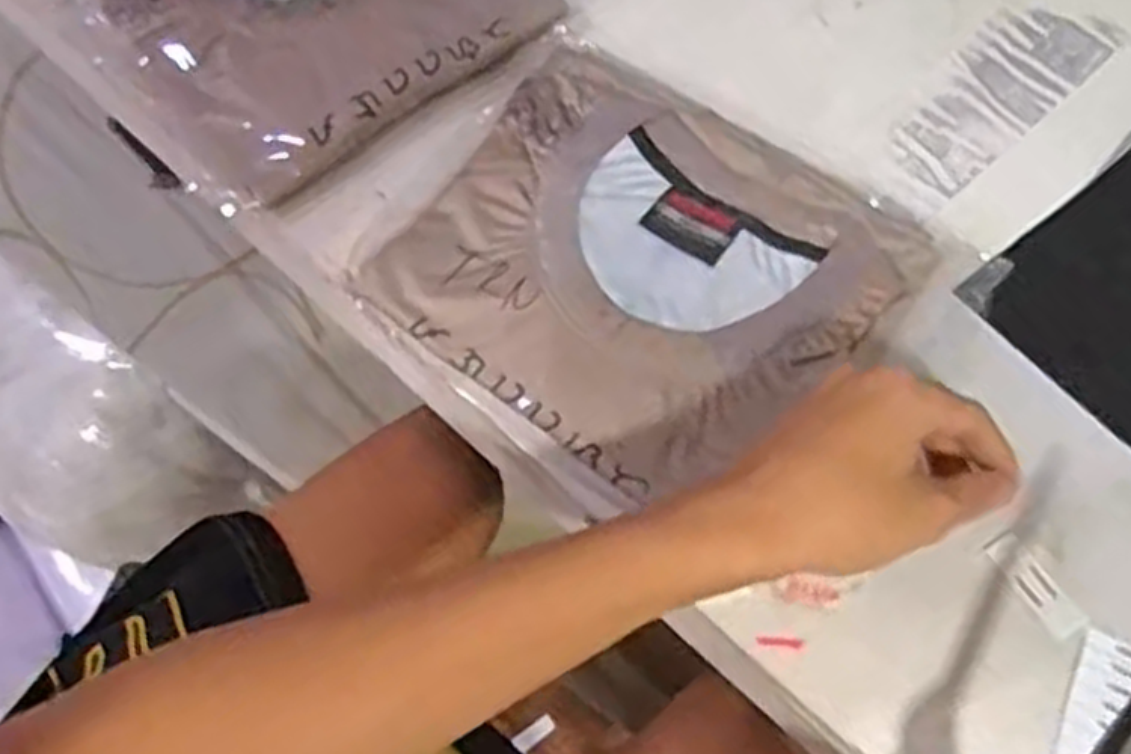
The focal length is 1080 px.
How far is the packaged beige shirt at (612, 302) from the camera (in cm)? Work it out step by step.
Opposite edges: (514, 79), (860, 350)
Real span: about 20.6 cm
Span in the image = sqrt((860 - 514)^2 + (350 - 79)^2) = 439 px
Depth = focal length * real span / span in the image = 1080 * 20.6 / 439 = 50.7 cm
